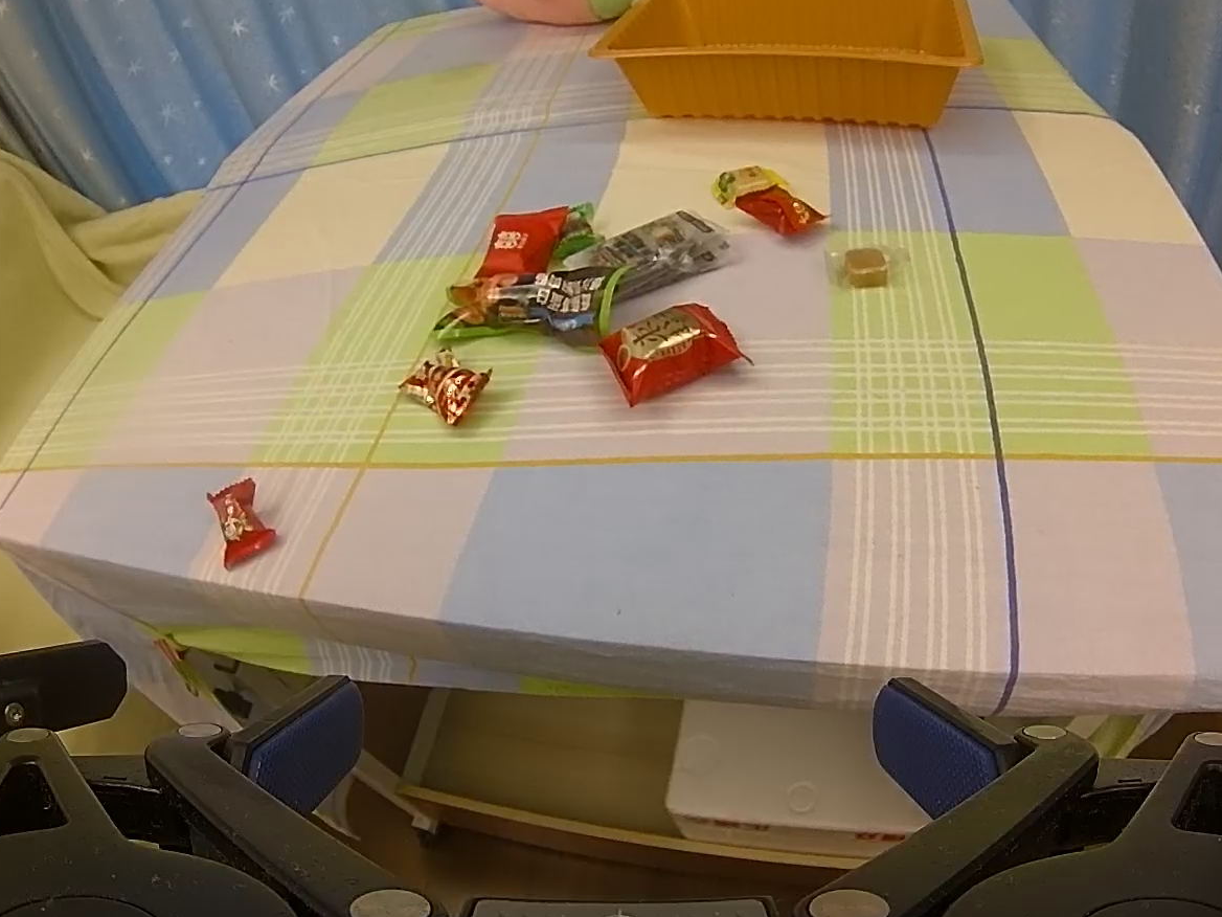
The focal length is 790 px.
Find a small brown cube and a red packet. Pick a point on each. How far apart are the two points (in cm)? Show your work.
Small brown cube: at (864, 267), depth ≈ 38.6 cm
Red packet: at (669, 351), depth ≈ 34.6 cm
Difference in the image plane ≈ 12.0 cm
Depth difference = 38.6 − 34.6 = 4.0 cm
Straight-line distance = √(difference in the image plane² + depth difference²) = √(12.0² + 4.0²) = 12.6 cm
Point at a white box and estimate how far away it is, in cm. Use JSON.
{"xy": [778, 794], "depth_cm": 68.8}
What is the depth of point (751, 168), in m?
0.46
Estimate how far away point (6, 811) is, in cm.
6.2
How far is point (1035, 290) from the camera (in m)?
0.37
